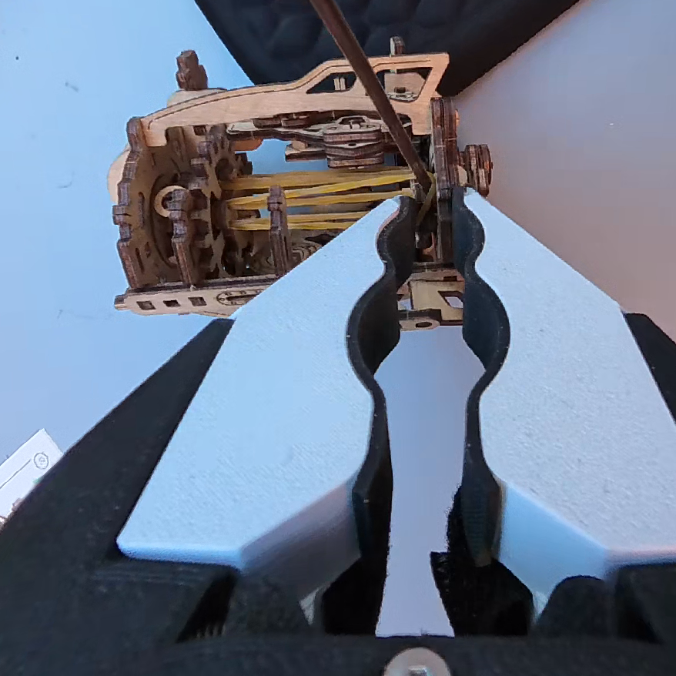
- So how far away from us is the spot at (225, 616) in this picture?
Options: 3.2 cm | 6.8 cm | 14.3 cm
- 6.8 cm
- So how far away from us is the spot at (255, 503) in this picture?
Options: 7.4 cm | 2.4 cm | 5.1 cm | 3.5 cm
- 7.4 cm
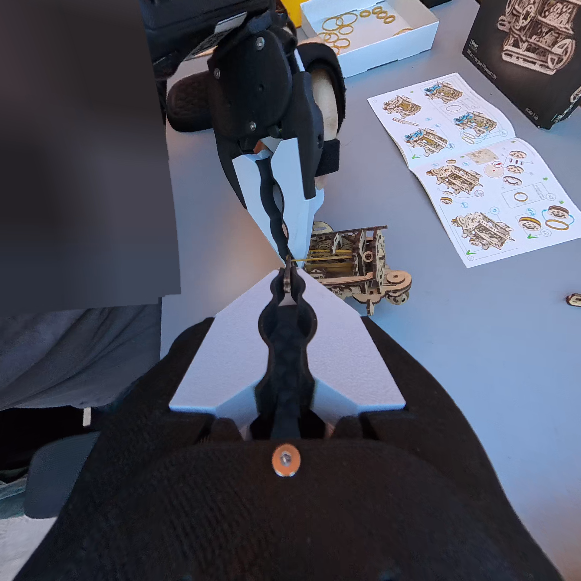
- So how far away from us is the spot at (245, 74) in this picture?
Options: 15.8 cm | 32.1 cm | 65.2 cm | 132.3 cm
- 15.8 cm
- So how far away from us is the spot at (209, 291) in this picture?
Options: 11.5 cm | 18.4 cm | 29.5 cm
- 29.5 cm
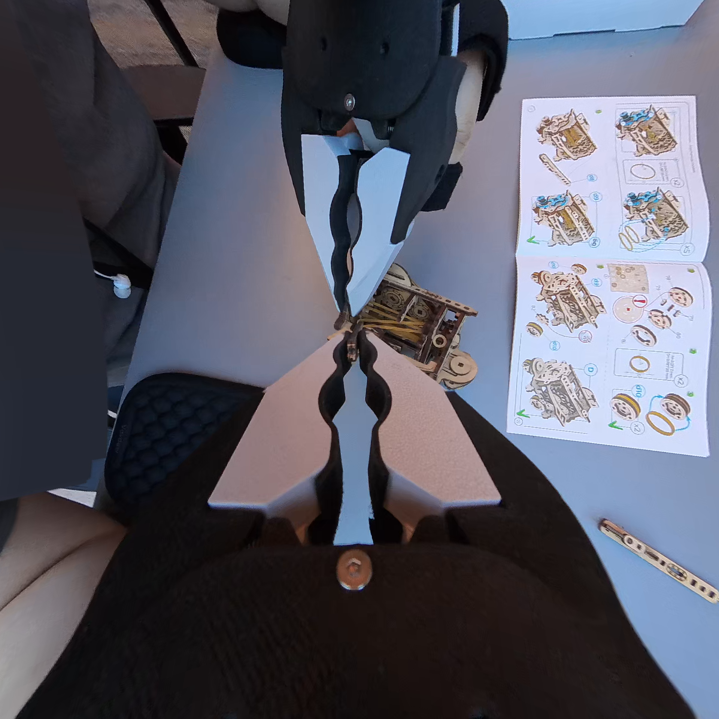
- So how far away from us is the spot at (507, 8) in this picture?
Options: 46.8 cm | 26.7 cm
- 26.7 cm
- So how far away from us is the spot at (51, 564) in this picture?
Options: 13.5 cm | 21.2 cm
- 21.2 cm
